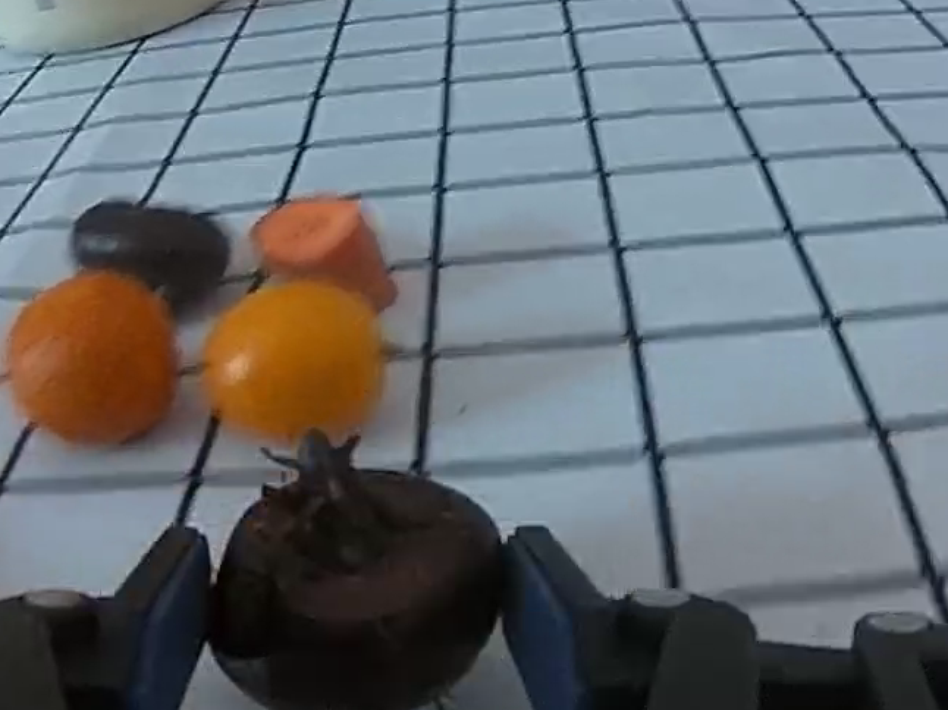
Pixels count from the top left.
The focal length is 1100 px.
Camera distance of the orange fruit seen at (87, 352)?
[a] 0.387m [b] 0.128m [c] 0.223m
[c] 0.223m

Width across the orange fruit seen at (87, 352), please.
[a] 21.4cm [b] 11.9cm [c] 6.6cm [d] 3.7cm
[d] 3.7cm

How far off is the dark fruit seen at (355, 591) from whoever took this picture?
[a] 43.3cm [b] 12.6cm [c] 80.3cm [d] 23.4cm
[b] 12.6cm

